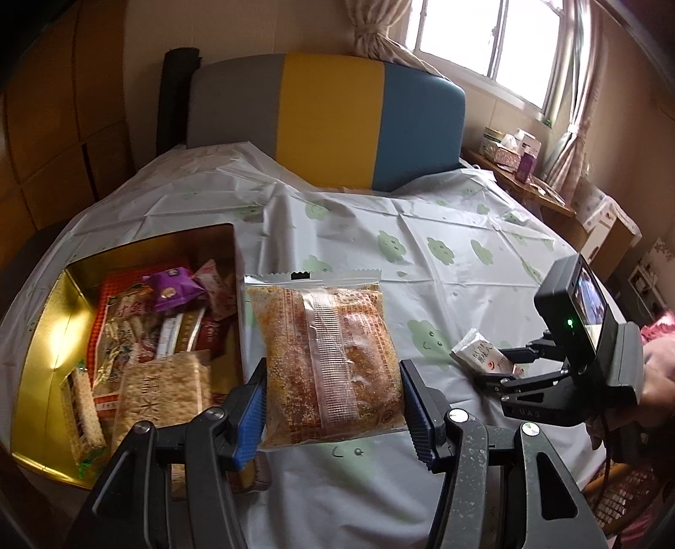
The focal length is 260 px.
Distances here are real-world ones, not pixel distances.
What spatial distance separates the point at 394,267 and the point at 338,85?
2.668ft

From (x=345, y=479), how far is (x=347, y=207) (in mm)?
387

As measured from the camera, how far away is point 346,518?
0.14 meters

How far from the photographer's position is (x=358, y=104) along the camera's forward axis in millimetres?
759

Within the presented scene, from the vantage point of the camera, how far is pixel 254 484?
11.3cm

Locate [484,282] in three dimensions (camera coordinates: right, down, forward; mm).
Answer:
(230, -20, 355)

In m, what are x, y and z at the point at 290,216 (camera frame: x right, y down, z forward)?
(-0.064, -0.114, 0.359)

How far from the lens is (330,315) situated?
115mm

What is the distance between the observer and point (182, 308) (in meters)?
0.23

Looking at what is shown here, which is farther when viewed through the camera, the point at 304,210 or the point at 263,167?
the point at 263,167

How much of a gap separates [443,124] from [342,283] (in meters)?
1.05

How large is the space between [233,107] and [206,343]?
0.93 m

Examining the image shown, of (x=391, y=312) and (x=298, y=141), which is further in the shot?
(x=298, y=141)

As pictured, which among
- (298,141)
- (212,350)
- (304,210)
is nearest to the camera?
(212,350)

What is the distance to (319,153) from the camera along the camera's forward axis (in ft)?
2.82

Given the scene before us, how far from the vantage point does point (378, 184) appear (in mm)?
954

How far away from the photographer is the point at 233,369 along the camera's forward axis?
0.699ft
